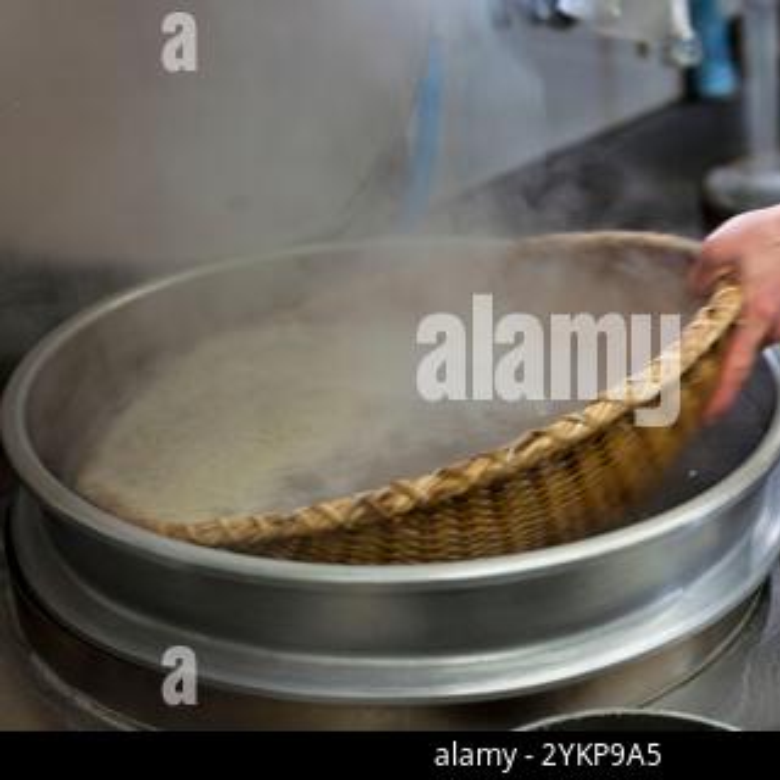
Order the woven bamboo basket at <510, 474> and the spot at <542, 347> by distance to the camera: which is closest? woven bamboo basket at <510, 474>
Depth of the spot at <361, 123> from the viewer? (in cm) 201.5
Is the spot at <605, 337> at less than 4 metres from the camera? yep
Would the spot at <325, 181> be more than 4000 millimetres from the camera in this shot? nope
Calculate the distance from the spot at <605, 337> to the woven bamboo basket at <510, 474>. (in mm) 431
